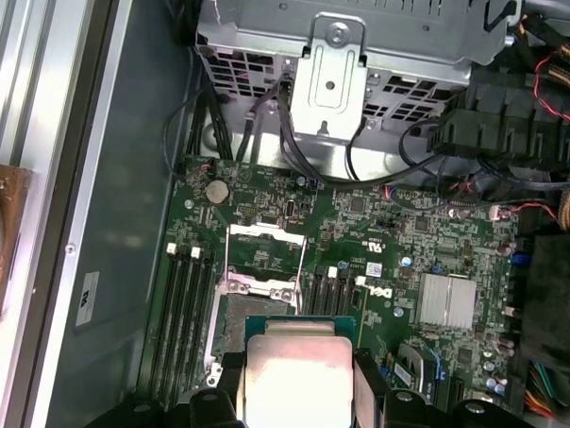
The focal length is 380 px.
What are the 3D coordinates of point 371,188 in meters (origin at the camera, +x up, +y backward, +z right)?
(0.022, -0.332, 0.076)

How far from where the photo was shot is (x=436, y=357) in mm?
314

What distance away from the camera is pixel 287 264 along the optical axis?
0.325 m

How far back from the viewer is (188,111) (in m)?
0.342

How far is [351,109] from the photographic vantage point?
0.254m

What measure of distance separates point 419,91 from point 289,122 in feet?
0.336

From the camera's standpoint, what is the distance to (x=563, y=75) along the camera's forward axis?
250mm

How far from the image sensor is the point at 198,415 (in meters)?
0.093

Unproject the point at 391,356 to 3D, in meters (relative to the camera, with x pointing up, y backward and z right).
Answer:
(-0.117, -0.307, 0.087)

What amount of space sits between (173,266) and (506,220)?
0.294 m

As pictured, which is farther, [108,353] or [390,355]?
[390,355]

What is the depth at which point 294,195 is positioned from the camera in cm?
32.8

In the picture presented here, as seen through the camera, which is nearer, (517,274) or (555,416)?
(555,416)

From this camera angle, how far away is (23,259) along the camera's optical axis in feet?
1.124

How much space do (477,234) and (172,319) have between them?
0.275 m

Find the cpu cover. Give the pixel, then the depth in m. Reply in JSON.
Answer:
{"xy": [267, 233], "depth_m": 0.327}

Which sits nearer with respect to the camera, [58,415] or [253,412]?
[253,412]

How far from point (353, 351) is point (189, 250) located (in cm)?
16.2
